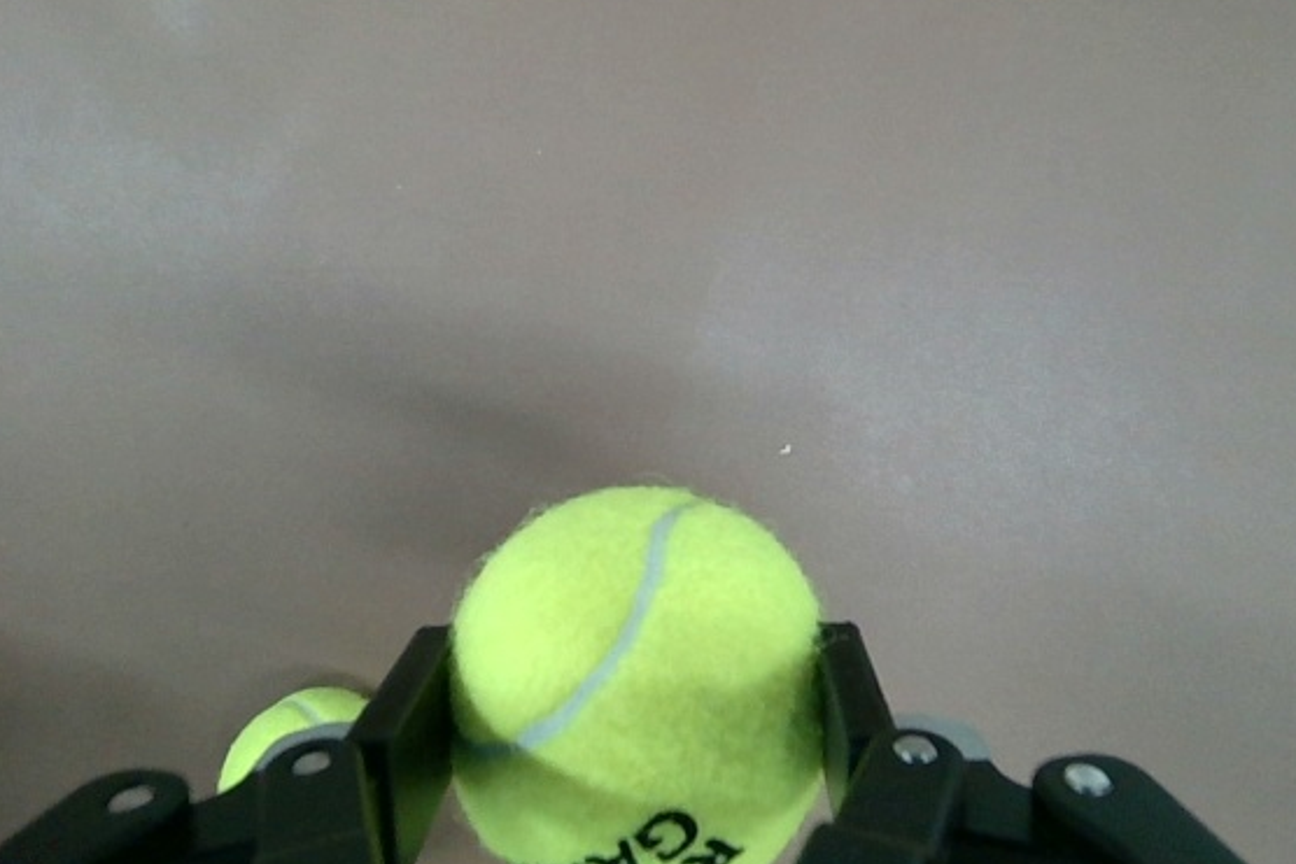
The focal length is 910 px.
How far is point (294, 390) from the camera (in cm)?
40.5
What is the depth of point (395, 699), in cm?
13.1
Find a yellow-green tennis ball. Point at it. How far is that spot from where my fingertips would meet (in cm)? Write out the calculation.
Where the fingertips would meet: pixel (638, 669), depth ~ 16.4 cm
Yellow-green tennis ball: pixel (637, 746), depth ~ 12.2 cm
Ahead = object depth - fingertip depth = 12.2 - 16.4 = -4.2 cm
Right of the fingertips ~ 0.3 cm
Down from the fingertips ~ -0.5 cm
Total distance = sqrt(ahead**2 + right**2 + down**2) = sqrt((-4.2)**2 + 0.3**2 + (-0.5)**2) = 4.2 cm
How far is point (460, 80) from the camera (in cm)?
41.0
